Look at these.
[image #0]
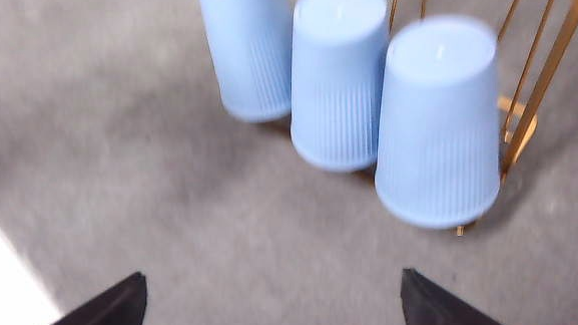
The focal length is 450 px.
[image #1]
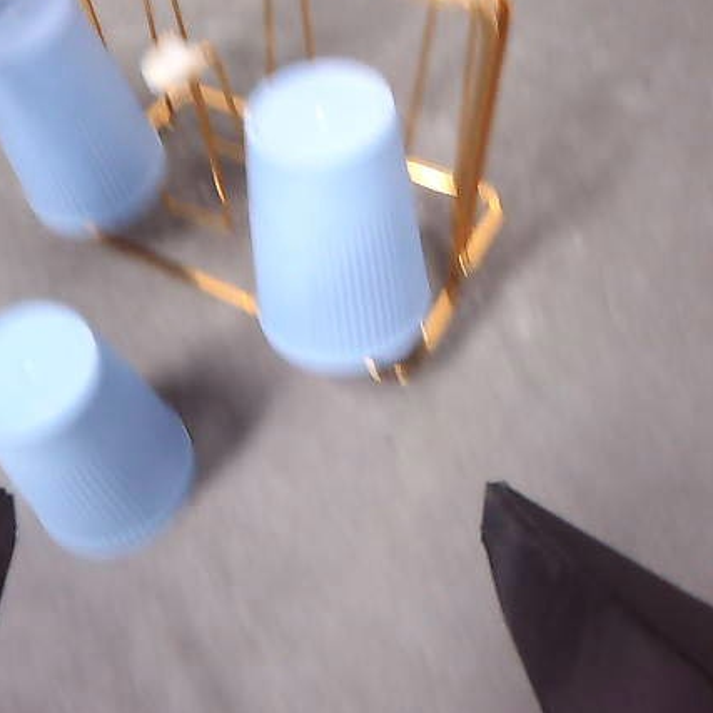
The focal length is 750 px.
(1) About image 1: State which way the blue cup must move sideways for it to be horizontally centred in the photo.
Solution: right
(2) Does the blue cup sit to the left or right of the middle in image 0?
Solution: right
